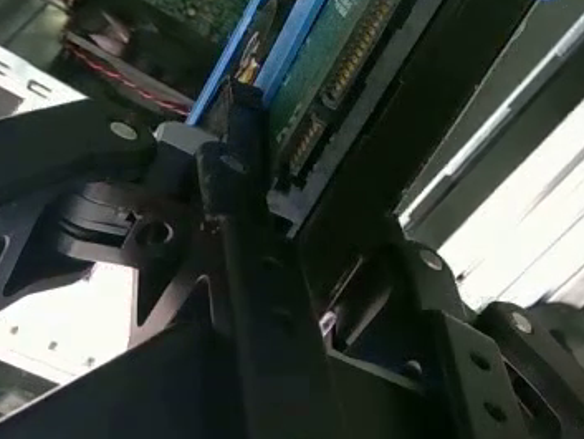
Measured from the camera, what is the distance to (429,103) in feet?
0.38

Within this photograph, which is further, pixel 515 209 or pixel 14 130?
pixel 515 209

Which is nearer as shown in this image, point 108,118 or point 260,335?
point 260,335

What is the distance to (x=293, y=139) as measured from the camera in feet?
0.41

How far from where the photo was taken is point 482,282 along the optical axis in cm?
60.2

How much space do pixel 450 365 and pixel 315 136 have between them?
50 millimetres

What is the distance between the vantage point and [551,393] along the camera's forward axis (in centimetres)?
10.8

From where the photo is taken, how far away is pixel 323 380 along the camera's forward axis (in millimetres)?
76

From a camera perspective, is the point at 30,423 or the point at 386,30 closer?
the point at 30,423

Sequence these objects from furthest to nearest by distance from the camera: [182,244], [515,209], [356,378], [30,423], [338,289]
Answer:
[515,209]
[338,289]
[182,244]
[356,378]
[30,423]

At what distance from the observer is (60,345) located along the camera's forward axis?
25.19 inches

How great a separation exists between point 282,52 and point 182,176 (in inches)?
1.97

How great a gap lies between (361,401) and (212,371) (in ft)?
0.07

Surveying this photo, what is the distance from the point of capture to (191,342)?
81mm

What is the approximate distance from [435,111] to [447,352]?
0.142 ft

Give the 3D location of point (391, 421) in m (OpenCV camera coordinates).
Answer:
(0.012, 0.025, 0.085)

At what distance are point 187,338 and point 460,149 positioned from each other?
10.68 inches

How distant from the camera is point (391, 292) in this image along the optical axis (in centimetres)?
12.3

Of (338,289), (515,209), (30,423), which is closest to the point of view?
(30,423)

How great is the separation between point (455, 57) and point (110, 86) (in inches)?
9.39

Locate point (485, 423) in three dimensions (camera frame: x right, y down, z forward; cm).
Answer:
(2.4, 2.5, 8.3)

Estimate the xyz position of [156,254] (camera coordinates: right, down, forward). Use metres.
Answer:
(-0.022, 0.006, 0.107)

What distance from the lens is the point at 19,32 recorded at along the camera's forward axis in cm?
33.0
